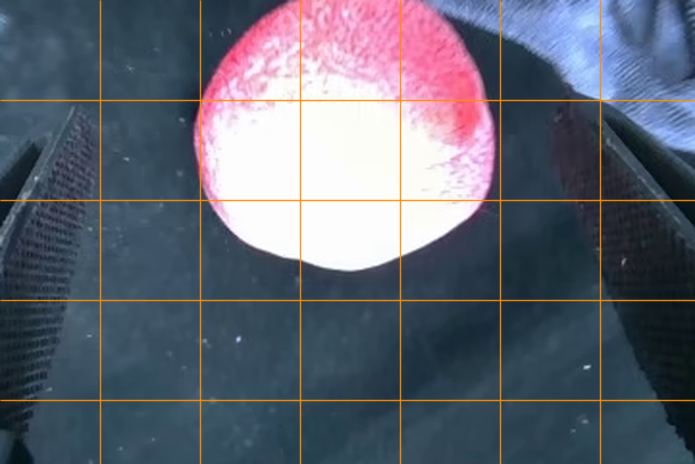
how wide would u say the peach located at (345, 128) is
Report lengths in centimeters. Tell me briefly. Close to 6.2 cm.
